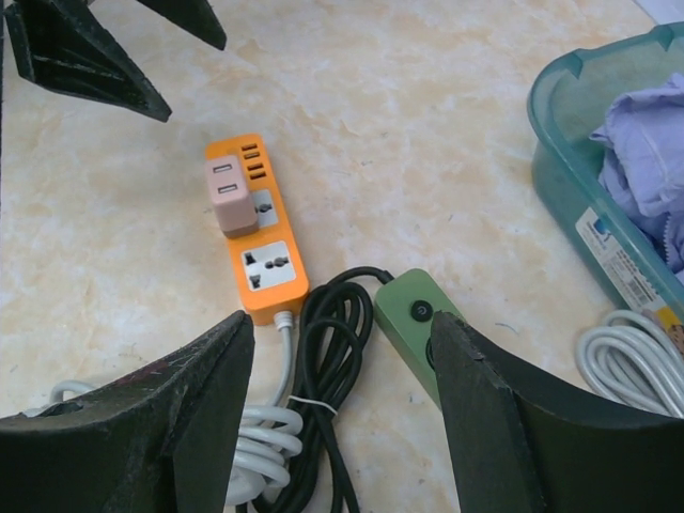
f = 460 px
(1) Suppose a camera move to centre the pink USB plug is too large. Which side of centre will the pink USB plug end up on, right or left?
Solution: right
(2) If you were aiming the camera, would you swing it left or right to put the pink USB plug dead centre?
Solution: left
